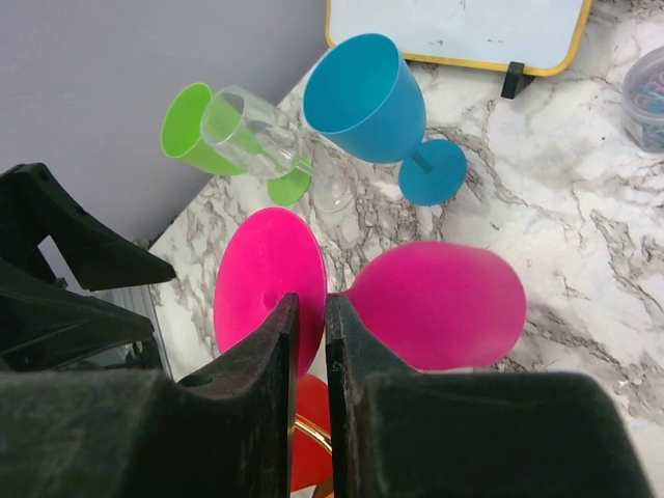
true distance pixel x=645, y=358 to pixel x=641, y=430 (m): 0.05
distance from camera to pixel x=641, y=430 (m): 0.29
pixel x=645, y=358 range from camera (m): 0.30
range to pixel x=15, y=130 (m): 0.51
